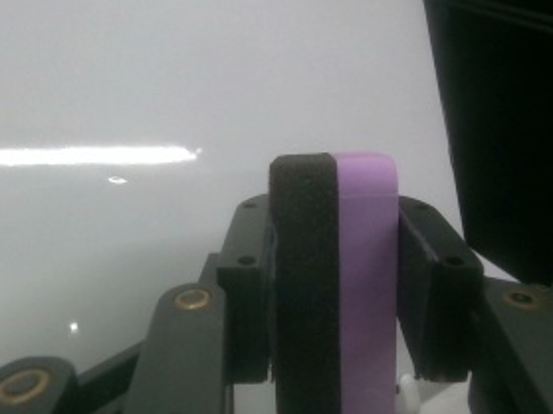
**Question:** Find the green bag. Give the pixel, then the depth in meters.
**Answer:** I can't tell, because I don't see any green bag.

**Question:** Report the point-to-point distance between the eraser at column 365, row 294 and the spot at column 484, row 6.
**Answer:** 1.338 m.

